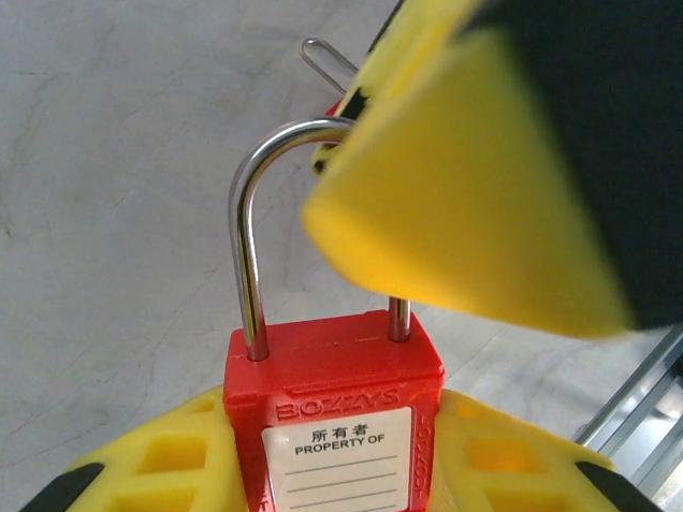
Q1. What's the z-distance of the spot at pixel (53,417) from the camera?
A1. 252 millimeters

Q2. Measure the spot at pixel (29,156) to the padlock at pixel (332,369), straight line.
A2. 307 millimeters

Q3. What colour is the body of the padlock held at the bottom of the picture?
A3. The padlock's body is red.

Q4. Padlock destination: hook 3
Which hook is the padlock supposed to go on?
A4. The padlock should go on hook 3.

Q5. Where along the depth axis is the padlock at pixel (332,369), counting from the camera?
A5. 75 millimeters

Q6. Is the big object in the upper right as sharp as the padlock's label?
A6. No, the object in the upper right is blurry, while the padlock's label is sharp enough to read.

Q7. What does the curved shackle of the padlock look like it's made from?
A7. Shiny metal

